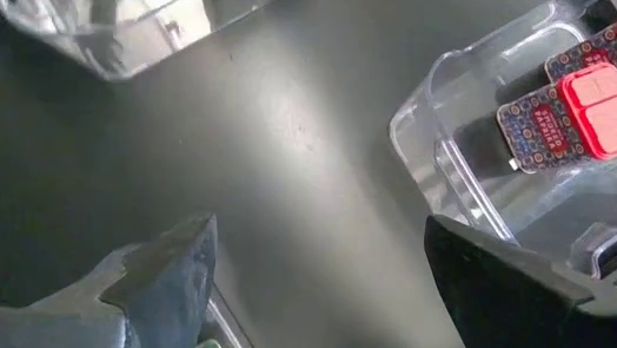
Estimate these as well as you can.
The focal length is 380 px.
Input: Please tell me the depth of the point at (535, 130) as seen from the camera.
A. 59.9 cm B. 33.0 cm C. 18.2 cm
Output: B.
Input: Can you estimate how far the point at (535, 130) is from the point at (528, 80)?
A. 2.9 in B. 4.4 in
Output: A.
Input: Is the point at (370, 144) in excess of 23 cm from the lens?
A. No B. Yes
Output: B.
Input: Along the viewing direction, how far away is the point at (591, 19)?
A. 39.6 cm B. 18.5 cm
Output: A.
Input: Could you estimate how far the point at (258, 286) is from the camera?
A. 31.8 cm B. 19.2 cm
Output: A.
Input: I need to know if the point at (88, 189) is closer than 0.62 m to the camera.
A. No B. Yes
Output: B.
